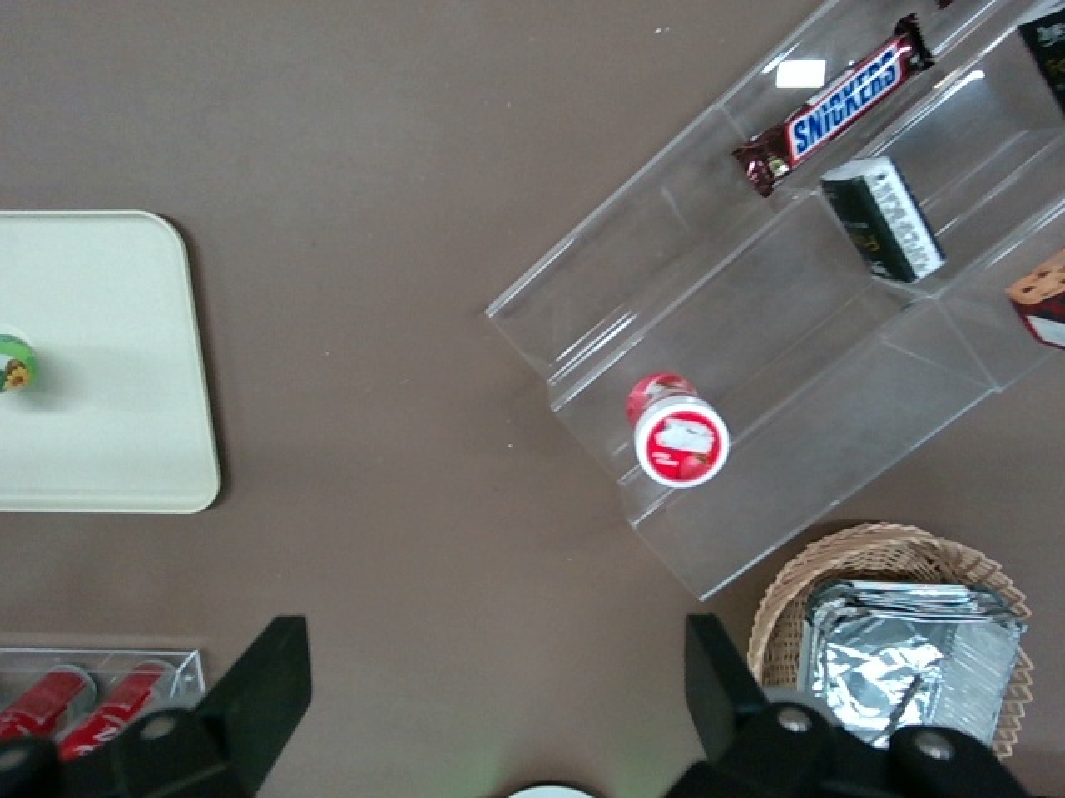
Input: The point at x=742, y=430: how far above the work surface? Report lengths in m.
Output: 0.140
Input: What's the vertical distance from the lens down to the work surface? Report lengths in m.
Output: 0.533
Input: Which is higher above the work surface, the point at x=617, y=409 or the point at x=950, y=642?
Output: point at x=617, y=409
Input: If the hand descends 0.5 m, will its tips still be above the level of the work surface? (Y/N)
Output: N
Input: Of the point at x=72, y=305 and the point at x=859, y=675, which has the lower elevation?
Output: point at x=72, y=305
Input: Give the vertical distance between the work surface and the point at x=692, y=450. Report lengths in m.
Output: 0.172
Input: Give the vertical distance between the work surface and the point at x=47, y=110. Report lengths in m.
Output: 0.000
